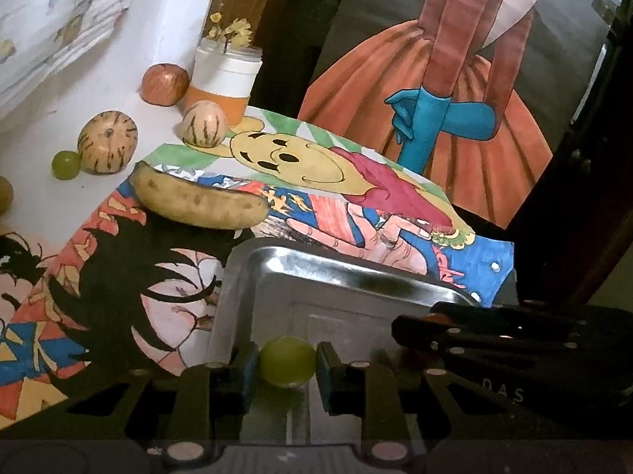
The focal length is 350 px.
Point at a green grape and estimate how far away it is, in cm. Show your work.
Position in the image: (285, 359)
Edges: (287, 336), (287, 388)
Size in pixels = 388 − 336 = 52 px
Actual size ≈ 2.5 cm
Distance from the camera = focal length × actual size ÷ size in pixels = 350 × 2.5 ÷ 52 = 16.8 cm
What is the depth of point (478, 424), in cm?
6.2
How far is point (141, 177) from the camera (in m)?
0.228
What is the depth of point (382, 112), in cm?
65.3
